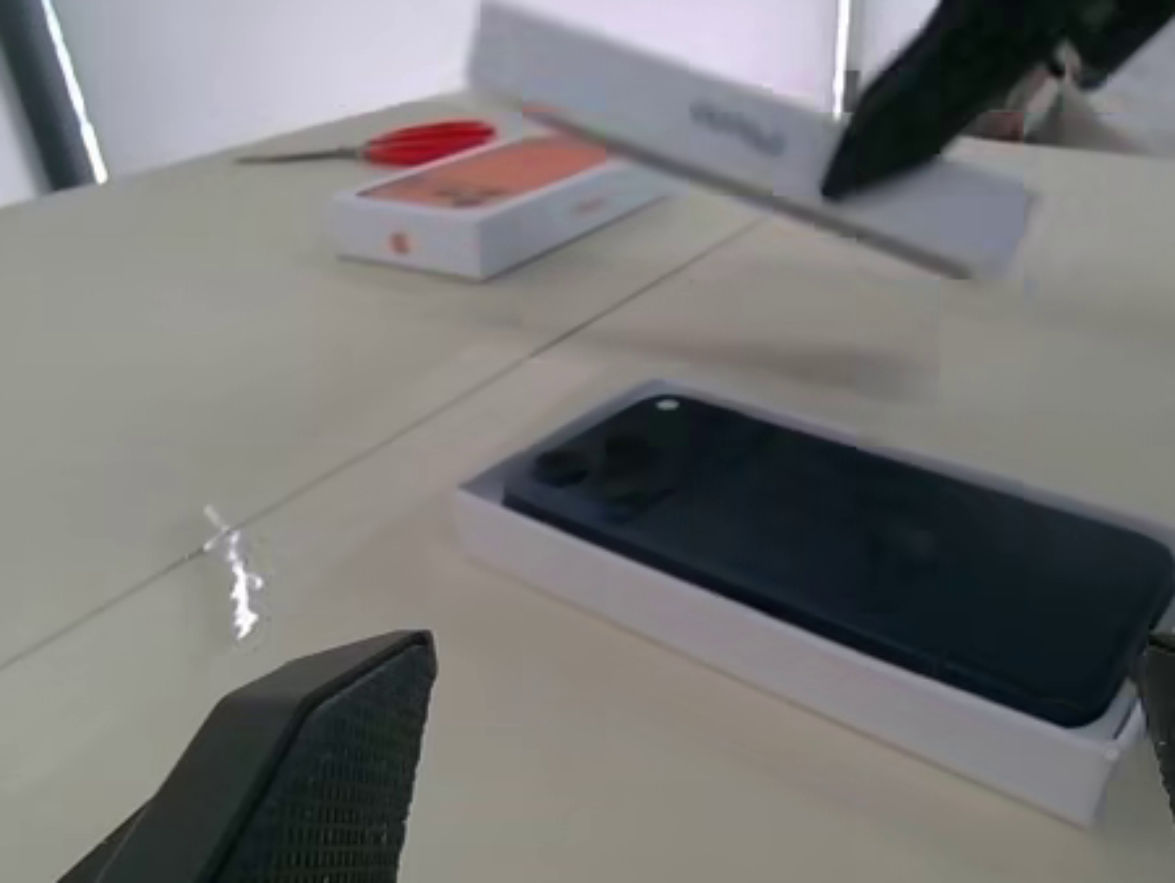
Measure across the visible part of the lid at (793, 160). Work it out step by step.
True size ≈ 16.9 cm
Edge pixels: (470, 46), (1019, 240)
Apparent size = √((1019 - 470)² + (240 - 46)²) = 582 px
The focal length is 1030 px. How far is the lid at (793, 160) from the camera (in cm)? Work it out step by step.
Distance from the camera = focal length · true size / apparent size = 1030 · 16.9 / 582 = 29.9 cm
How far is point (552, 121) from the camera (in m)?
0.301
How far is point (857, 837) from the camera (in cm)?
19.6
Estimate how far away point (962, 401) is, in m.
0.354
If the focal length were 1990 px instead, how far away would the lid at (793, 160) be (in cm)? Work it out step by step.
Distance from the camera = focal length · true size / apparent size = 1990 · 16.9 / 582 = 57.8 cm
